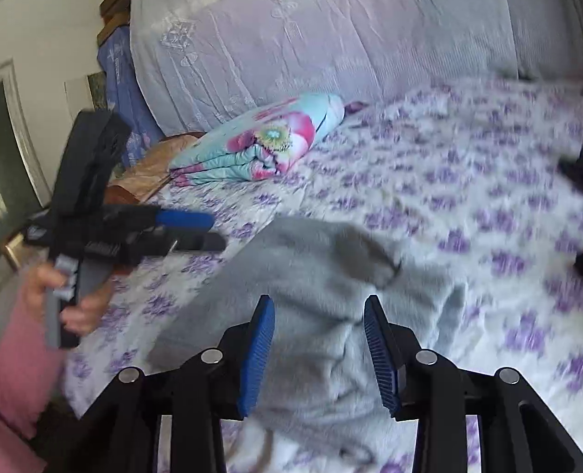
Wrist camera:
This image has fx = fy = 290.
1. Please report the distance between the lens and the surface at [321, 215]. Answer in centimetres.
49 centimeters
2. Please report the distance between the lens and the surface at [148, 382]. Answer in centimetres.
7 centimeters
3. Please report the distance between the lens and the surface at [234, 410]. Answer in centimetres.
7 centimeters
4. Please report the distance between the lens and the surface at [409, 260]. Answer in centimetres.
19 centimeters
